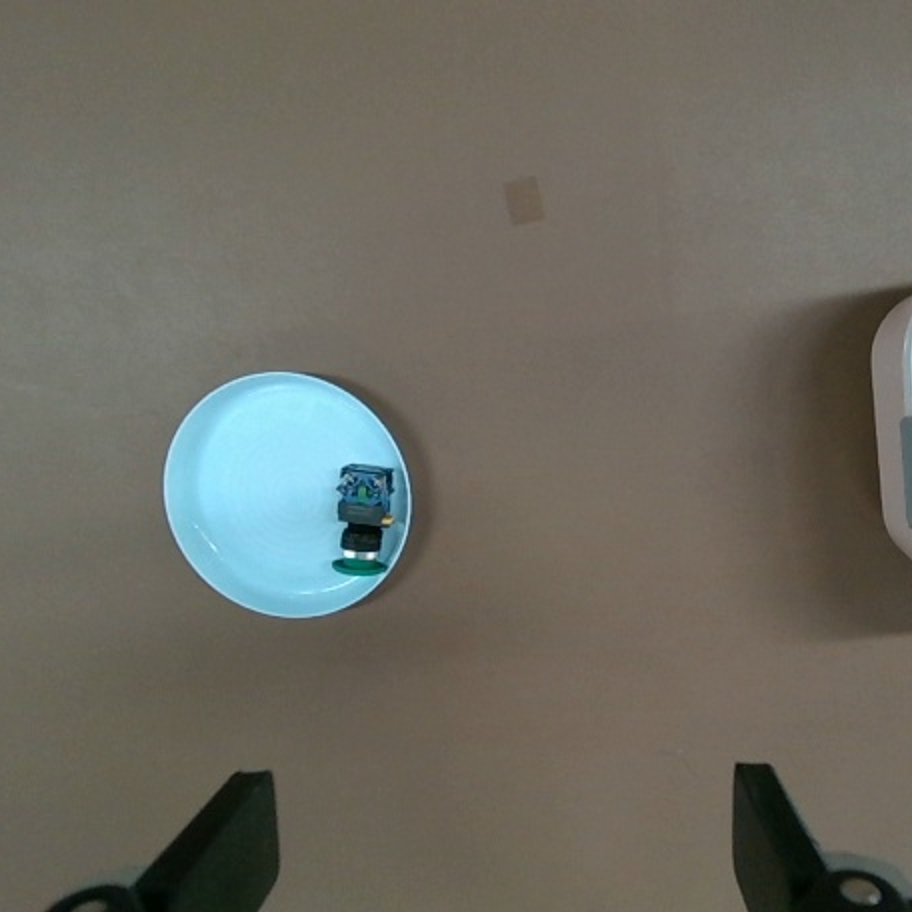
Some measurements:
need distance the switch at (367, 521) to the plate at (245, 501)
[1] 110 mm
[2] 69 mm
=> [1]
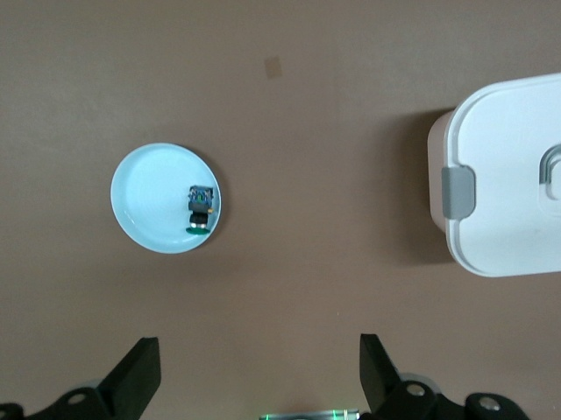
need distance the plate at (149, 196) to the switch at (199, 211)
[1] 212 mm
[2] 103 mm
[3] 50 mm
=> [2]
